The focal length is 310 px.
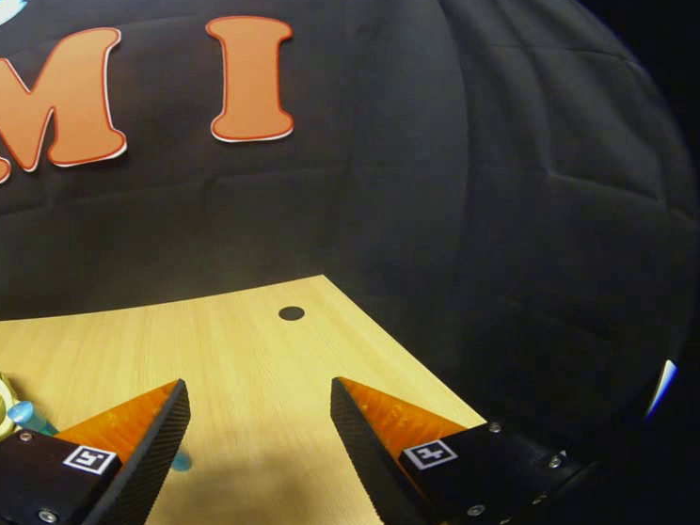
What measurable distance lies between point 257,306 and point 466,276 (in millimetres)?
509

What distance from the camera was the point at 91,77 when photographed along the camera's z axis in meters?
0.267

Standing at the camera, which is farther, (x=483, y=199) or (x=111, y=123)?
(x=483, y=199)

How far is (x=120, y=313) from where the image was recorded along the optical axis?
50.8 cm

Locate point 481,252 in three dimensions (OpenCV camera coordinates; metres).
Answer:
(0.322, -0.022, 0.682)

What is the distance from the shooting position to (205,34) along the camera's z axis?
0.343 meters

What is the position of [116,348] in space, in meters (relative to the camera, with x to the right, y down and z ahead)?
(-0.409, 0.192, 0.409)

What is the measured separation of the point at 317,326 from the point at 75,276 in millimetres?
516

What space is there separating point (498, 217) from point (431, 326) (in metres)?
0.388

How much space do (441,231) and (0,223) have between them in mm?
984

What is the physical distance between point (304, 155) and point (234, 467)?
0.611 m

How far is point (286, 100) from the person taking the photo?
0.496m

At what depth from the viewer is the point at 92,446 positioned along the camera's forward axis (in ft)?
0.184

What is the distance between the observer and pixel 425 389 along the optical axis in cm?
42.0

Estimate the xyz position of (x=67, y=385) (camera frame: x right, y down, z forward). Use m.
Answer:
(-0.433, 0.249, 0.291)

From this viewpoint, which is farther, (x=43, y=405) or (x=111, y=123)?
(x=111, y=123)

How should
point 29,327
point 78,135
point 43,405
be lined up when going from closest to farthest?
1. point 43,405
2. point 78,135
3. point 29,327

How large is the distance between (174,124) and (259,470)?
61.0cm

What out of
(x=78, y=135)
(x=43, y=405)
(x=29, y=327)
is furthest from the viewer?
(x=29, y=327)

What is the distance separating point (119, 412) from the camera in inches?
3.30

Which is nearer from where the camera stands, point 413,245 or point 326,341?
point 326,341

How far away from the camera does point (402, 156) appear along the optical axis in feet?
2.264

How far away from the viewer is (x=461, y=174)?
63.4cm
